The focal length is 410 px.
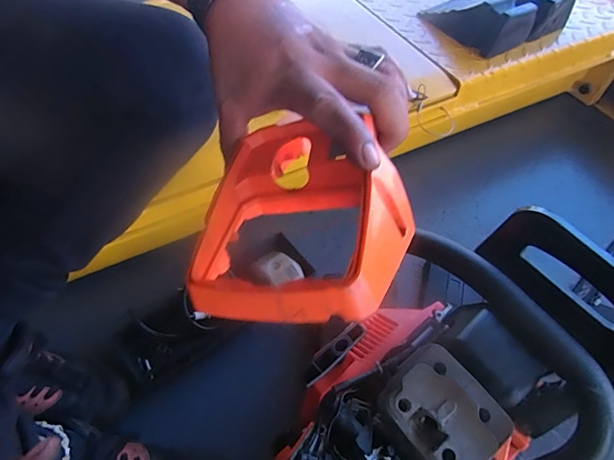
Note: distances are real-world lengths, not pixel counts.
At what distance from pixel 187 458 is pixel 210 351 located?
0.483 feet

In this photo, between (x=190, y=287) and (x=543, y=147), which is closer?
(x=190, y=287)

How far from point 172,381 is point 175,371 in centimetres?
1.4

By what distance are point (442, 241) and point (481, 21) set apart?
1.603ft

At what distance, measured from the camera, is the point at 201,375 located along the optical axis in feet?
1.77

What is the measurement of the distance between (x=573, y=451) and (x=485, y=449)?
2.27 inches

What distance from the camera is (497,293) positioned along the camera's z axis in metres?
0.32

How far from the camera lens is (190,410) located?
0.50 m

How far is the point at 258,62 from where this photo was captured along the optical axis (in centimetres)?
24.8

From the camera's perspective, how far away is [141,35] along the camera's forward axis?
397 mm

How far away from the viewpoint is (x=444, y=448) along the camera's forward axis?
1.066 ft

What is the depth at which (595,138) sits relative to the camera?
85.5 centimetres

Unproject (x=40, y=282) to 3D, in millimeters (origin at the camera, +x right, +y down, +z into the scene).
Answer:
(-261, 51, 383)

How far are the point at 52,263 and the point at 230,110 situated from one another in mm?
255

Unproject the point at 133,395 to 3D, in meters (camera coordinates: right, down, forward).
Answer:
(-0.219, 0.209, 0.502)

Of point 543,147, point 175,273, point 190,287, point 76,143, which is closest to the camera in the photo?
point 190,287

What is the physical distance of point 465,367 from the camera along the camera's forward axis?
36.1 cm

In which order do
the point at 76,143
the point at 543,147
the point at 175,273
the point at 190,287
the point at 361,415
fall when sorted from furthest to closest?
the point at 543,147 > the point at 175,273 > the point at 76,143 > the point at 361,415 > the point at 190,287

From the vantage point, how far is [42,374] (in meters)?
0.44

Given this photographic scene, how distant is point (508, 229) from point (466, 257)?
0.189 feet

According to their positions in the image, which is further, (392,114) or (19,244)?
(19,244)

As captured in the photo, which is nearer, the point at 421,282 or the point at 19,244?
the point at 19,244

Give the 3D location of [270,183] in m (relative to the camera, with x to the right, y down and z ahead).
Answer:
(-0.025, -0.031, 0.270)
